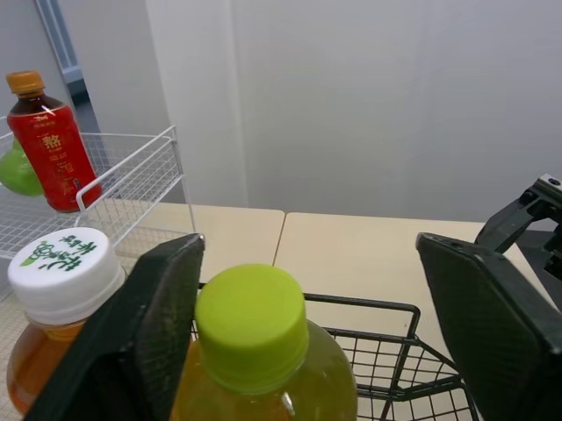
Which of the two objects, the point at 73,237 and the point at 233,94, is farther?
the point at 233,94

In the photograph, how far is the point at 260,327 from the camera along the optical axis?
78 millimetres

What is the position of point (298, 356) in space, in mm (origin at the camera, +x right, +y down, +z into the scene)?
(4, 37, 86)

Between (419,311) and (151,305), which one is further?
(419,311)

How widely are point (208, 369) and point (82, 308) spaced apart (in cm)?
5.1

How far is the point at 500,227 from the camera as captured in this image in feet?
0.64

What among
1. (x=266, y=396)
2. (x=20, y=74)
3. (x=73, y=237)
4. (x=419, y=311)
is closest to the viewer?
(x=266, y=396)

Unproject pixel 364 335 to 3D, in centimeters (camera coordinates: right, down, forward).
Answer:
(4.5, 7.0, 19.0)

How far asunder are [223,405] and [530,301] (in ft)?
0.26

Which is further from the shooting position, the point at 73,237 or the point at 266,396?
the point at 73,237

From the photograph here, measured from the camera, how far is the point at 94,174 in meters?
0.41

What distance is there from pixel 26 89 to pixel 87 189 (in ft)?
0.46

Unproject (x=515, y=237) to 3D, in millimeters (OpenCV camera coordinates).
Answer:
(133, 16, 195)

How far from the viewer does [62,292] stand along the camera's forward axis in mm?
102

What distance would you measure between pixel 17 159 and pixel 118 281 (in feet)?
1.31

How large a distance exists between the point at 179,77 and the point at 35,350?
78.3 centimetres

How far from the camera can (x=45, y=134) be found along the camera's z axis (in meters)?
0.35

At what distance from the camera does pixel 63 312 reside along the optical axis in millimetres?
105

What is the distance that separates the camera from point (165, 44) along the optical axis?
0.73 metres

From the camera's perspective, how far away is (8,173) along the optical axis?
0.41 m

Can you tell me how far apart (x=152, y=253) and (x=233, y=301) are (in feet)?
0.08

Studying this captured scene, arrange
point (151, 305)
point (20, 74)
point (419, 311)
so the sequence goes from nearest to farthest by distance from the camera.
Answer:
point (151, 305) → point (419, 311) → point (20, 74)

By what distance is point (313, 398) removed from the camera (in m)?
0.10
